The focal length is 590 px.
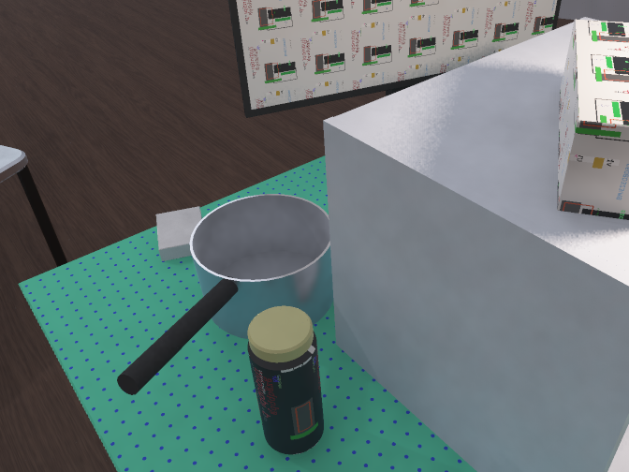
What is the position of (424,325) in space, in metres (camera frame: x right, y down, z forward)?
(0.097, 0.079, 0.514)

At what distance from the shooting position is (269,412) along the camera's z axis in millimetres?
535

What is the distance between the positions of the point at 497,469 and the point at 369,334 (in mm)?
175

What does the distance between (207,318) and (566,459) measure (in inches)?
13.74

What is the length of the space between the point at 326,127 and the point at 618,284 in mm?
273

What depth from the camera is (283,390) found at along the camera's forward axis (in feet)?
1.669

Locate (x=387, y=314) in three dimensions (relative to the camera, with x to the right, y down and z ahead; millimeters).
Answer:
(70, 74, 557)

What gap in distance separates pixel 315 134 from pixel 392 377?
6.142ft

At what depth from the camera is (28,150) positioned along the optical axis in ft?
7.922

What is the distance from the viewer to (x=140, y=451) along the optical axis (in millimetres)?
590

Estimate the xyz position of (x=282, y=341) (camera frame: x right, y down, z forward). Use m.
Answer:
(-0.027, 0.087, 0.491)

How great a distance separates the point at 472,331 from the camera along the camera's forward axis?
1.514 ft

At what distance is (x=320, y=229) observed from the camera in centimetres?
75.5

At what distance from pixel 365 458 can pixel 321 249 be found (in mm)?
289

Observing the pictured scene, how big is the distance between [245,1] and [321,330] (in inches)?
16.86

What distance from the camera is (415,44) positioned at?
87.5 centimetres

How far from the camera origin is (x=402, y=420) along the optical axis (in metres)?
0.595

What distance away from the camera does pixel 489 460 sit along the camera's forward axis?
1.705ft
